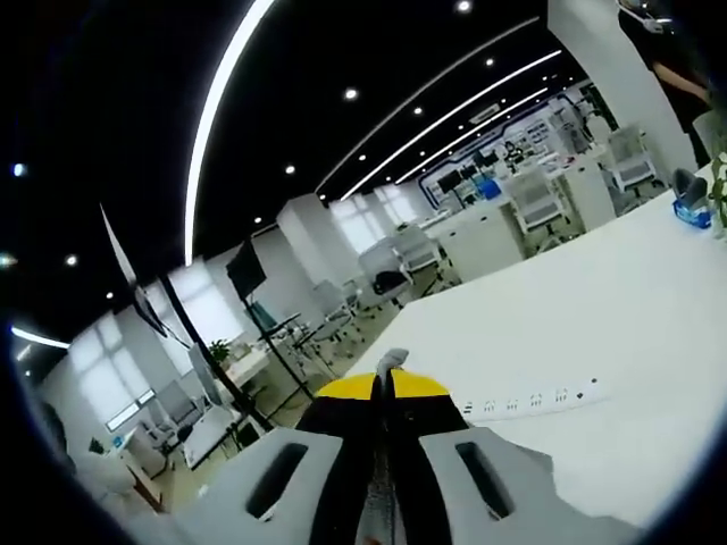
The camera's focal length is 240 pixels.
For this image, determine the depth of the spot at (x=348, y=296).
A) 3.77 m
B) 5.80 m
A)
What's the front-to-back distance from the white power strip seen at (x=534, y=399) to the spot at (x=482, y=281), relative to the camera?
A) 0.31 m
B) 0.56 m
B)
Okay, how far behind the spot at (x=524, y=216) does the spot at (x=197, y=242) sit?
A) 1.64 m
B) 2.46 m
A)
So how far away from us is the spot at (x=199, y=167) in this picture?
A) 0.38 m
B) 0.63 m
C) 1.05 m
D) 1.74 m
D)
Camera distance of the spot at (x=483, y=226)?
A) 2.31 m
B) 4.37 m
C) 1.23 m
A)
